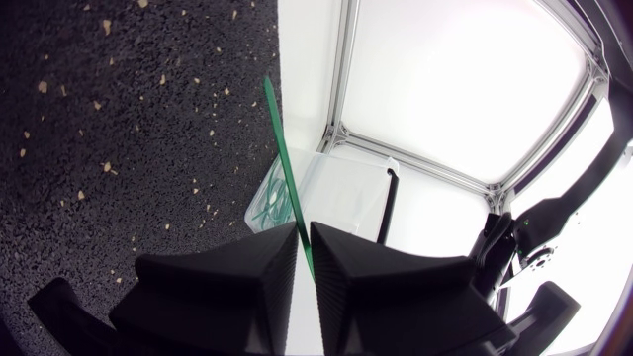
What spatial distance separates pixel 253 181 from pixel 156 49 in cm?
21.6

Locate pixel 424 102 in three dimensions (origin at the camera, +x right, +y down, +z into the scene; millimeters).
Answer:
(357, -196, 597)

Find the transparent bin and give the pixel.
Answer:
(336, 173)

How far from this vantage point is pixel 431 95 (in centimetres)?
56.9

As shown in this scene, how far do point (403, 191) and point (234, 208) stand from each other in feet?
2.071

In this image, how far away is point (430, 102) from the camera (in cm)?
58.7

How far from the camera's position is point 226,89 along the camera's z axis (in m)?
0.168

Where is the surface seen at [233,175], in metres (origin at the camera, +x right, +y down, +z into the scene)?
(-0.078, 0.009, 0.230)

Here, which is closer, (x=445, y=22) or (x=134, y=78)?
(x=134, y=78)

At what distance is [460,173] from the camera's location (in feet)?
2.383

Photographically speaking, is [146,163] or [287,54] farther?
[287,54]

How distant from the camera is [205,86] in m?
0.141

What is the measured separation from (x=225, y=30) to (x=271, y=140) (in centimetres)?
18.0

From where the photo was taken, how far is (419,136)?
27.65 inches

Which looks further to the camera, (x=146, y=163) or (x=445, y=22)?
(x=445, y=22)

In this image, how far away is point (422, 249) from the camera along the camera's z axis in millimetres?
608

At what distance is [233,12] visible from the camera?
0.133 metres

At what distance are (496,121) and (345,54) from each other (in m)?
0.517

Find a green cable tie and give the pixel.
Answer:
(282, 148)
